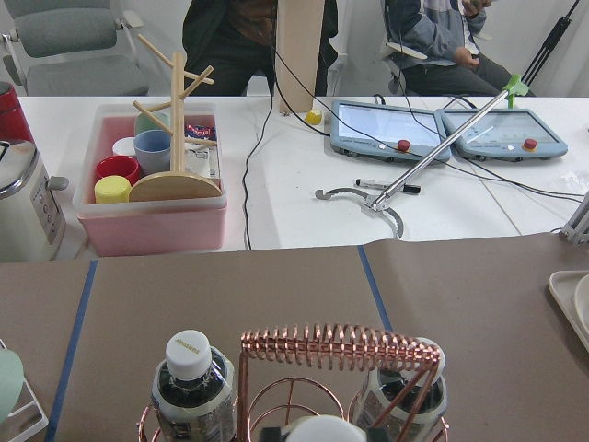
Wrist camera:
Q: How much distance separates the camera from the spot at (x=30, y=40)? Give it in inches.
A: 73.2 inches.
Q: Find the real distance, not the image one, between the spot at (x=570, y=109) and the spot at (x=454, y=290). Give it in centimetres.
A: 105.2 centimetres.
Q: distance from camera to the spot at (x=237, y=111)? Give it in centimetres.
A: 116.0 centimetres.
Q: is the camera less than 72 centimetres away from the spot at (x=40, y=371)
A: Yes.
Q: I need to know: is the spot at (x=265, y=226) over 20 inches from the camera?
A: Yes.
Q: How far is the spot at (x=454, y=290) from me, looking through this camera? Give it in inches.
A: 25.0 inches.
